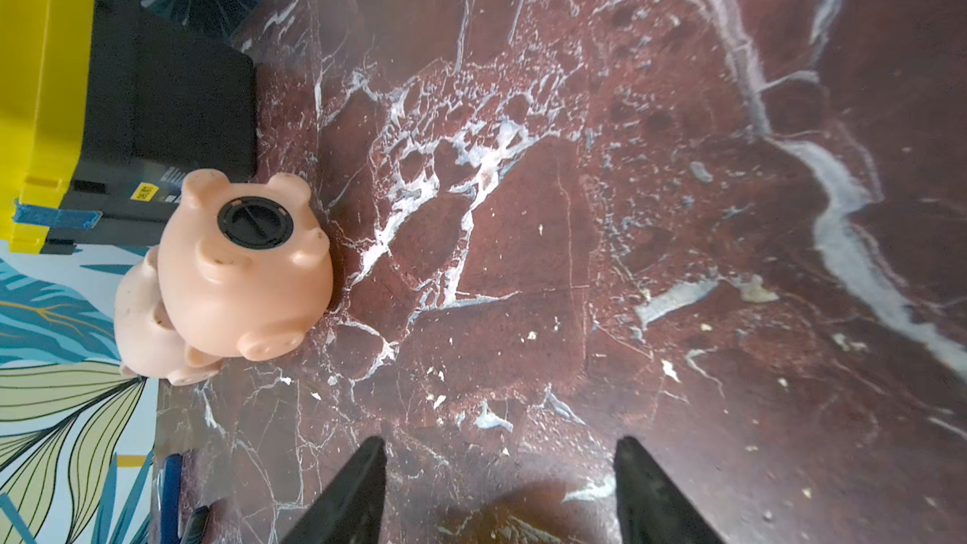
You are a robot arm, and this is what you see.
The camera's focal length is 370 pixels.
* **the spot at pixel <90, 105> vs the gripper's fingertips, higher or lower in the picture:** Higher.
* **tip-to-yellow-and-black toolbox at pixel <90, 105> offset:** 33 cm to the left, 5 cm up, 25 cm forward.
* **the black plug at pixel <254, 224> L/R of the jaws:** Left.
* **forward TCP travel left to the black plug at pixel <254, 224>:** 17 cm.
